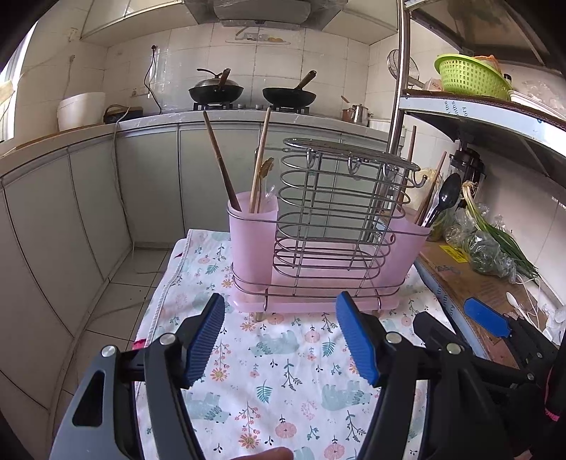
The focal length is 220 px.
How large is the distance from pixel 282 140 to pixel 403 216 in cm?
85.7

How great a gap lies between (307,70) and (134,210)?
1.46 m

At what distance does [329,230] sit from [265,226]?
1.05m

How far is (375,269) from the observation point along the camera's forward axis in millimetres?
271

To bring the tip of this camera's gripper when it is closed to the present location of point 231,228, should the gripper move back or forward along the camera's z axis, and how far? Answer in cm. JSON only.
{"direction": "forward", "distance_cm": 12.2}

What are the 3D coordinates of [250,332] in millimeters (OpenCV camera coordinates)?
(-43, 127, 284)

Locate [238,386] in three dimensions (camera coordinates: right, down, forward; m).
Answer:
(-0.051, 0.174, 0.215)

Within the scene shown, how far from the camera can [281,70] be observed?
1.19 metres

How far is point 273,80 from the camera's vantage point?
1.23 metres

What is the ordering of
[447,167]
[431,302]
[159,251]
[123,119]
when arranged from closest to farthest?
1. [431,302]
2. [447,167]
3. [123,119]
4. [159,251]

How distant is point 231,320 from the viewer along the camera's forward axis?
0.30 meters

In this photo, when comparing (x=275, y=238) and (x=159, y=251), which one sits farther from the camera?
(x=159, y=251)

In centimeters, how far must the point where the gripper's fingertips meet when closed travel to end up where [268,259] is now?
14.6

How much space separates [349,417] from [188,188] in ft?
3.62

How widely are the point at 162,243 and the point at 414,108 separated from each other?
134.7cm

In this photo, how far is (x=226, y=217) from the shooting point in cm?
113.2

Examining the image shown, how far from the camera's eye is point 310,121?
0.91m

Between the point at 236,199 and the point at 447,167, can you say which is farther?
the point at 447,167

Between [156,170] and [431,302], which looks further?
[156,170]

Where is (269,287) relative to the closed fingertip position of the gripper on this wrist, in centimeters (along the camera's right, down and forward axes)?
(-1.8, 3.2, 17.9)

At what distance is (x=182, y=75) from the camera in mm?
1092

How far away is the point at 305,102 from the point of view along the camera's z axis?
106.0cm

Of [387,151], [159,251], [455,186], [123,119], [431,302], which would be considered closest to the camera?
[455,186]

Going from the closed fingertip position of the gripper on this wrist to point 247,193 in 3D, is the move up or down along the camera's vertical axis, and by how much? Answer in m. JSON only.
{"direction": "up", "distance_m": 0.095}

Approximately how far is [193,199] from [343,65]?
1.43 metres

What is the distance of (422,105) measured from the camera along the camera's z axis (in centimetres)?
39.6

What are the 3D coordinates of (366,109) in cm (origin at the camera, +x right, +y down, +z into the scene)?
(53.2, -82.6, 111.1)
